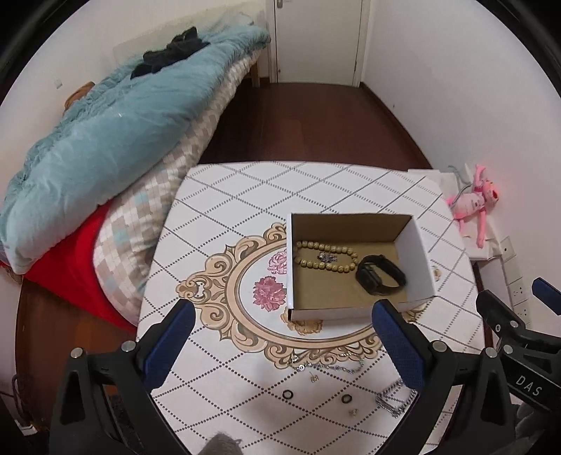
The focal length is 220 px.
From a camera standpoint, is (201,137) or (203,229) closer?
(203,229)

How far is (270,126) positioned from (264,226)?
1176 millimetres

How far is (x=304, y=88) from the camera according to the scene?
166.8cm

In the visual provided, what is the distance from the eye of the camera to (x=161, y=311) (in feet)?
0.86

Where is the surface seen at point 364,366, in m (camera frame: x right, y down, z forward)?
(0.105, 0.163, 0.224)

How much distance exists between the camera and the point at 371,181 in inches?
15.17

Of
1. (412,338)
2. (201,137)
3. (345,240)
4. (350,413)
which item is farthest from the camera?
(201,137)

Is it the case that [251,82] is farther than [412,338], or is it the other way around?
[251,82]

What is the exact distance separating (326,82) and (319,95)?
0.37m

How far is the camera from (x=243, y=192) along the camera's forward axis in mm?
372

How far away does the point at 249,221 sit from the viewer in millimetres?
339

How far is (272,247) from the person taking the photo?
0.32m

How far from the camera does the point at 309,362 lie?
23.1 centimetres

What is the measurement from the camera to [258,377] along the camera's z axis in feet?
0.73

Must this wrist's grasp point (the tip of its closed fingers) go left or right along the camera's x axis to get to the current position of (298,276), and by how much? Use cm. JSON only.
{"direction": "right", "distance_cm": 2.2}

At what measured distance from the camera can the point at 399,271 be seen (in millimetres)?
270

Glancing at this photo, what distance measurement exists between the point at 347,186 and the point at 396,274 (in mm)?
184

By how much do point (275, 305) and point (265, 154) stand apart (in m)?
1.00

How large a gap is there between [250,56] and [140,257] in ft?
4.67

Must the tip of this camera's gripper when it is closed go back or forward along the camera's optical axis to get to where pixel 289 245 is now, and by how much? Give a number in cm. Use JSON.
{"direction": "forward", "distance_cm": 10.6}

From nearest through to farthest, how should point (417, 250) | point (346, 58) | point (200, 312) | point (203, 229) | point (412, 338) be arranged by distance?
point (412, 338), point (417, 250), point (200, 312), point (203, 229), point (346, 58)

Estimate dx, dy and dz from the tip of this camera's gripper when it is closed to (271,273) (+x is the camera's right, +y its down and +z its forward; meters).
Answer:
(-0.014, 0.014, 0.164)

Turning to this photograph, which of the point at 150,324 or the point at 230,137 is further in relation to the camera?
the point at 230,137

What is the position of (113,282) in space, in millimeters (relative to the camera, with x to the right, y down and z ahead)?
(-286, 75, 276)

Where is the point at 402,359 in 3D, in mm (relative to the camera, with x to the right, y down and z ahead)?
(51, 51, 70)

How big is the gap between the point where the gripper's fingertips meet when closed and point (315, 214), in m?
0.15

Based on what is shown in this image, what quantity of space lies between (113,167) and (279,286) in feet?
1.17
